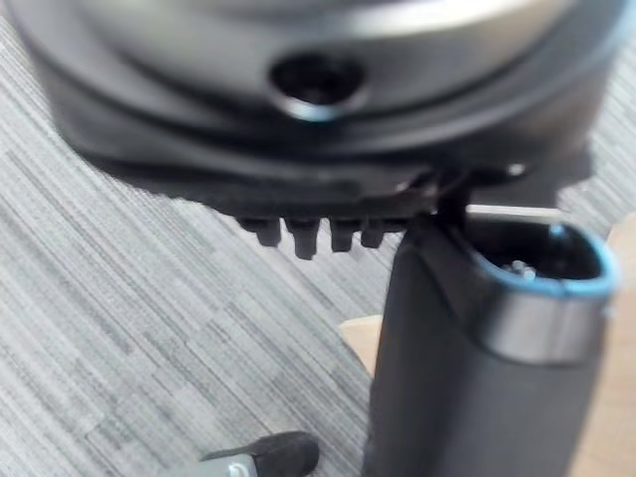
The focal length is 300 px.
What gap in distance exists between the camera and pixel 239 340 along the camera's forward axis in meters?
0.531

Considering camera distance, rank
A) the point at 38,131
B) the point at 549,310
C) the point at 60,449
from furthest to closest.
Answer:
the point at 38,131 → the point at 60,449 → the point at 549,310

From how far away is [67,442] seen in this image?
441mm

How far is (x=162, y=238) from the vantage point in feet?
1.787

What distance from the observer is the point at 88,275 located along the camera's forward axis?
50.1 centimetres

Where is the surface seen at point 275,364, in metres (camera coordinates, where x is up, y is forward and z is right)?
(-0.188, 0.535, -0.101)

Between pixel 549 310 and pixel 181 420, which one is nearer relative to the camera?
pixel 549 310

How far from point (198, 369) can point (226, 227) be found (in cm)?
25.8

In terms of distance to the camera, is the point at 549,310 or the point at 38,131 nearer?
the point at 549,310

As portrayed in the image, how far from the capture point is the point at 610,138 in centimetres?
89.3

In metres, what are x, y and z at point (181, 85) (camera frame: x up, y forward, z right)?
(0.025, 0.042, -0.022)

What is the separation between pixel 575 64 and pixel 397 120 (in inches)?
0.95

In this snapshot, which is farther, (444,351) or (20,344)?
(20,344)

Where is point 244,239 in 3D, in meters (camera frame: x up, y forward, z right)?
(0.038, 0.573, -0.169)

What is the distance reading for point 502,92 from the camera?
4.2 centimetres

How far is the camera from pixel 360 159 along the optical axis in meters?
0.047

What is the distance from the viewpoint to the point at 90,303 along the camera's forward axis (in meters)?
0.492

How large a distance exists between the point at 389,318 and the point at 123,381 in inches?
22.40

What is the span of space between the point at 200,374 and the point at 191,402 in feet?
0.146

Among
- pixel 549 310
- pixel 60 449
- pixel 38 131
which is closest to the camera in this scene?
pixel 549 310

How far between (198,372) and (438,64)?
0.565m

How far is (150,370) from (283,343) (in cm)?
21.8

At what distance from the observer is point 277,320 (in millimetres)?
553
